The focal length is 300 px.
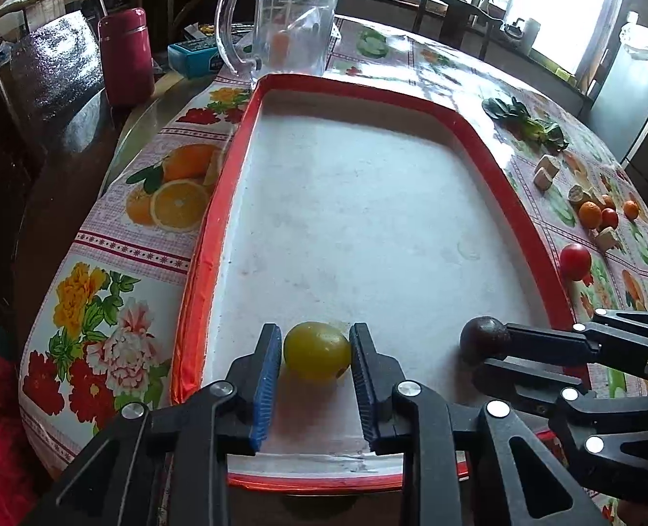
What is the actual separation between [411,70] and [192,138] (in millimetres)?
337

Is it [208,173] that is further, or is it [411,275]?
[208,173]

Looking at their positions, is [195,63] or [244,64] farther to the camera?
[195,63]

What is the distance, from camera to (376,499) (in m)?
0.097

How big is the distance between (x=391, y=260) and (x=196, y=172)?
143 mm

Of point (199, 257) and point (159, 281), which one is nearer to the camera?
point (199, 257)

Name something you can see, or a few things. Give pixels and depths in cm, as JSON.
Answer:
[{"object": "yellow fruit", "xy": [317, 350], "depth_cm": 10.7}, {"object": "red-rimmed tray", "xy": [494, 170], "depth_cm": 21.7}]

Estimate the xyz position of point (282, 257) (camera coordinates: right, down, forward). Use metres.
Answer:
(-0.022, -0.003, 0.158)

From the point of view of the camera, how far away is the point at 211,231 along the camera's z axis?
0.425ft

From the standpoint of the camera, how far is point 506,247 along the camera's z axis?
0.197 metres

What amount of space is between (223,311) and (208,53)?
0.316 meters

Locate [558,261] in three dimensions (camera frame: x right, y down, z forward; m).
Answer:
(0.211, 0.000, 0.207)

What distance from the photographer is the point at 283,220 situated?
173mm

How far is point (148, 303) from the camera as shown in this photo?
0.428 feet

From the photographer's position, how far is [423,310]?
15.4cm

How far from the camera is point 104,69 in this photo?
23.8cm

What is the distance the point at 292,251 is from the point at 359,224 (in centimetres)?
4.7

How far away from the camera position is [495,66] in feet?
3.765
